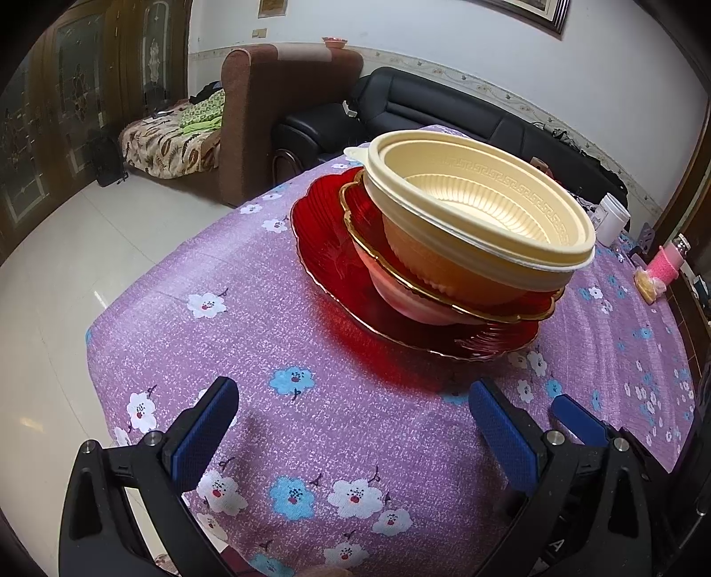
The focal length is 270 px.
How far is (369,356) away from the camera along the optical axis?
173 millimetres

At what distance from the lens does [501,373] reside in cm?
18.1

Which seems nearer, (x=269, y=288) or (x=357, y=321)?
(x=357, y=321)

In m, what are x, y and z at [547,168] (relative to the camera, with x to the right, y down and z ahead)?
(0.345, -0.232, 0.355)

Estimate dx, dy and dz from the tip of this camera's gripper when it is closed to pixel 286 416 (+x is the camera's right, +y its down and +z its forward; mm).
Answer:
(-36, 28, 3)

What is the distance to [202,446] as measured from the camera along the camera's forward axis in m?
0.073

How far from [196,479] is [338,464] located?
0.077 meters

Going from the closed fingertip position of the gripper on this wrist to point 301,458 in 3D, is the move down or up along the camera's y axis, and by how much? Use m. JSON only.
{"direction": "down", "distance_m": 0.047}

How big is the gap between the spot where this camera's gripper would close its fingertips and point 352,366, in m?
0.035

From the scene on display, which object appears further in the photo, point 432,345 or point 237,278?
point 237,278

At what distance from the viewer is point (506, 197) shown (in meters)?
0.185

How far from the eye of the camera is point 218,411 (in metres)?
0.089

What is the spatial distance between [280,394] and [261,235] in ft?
0.442

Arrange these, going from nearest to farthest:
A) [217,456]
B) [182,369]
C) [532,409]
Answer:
1. [217,456]
2. [182,369]
3. [532,409]

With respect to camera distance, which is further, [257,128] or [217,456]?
[257,128]

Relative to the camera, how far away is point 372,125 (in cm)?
135.2

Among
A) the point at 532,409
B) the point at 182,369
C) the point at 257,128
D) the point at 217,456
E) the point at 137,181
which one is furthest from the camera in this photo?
the point at 137,181

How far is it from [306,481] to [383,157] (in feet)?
0.588

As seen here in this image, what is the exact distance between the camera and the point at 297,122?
43.75 inches

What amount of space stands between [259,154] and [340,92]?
0.683 metres

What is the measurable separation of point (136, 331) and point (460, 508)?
0.751 feet

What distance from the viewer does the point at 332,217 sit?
209 mm

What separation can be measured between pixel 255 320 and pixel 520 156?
160.1 cm

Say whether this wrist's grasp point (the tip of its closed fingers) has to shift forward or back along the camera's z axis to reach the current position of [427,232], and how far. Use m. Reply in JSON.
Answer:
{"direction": "back", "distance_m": 0.022}

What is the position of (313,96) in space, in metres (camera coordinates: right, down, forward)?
(-0.224, -1.132, 1.203)

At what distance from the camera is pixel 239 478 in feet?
0.347

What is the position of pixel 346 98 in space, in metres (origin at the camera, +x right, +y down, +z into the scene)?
(-0.047, -1.278, 1.401)
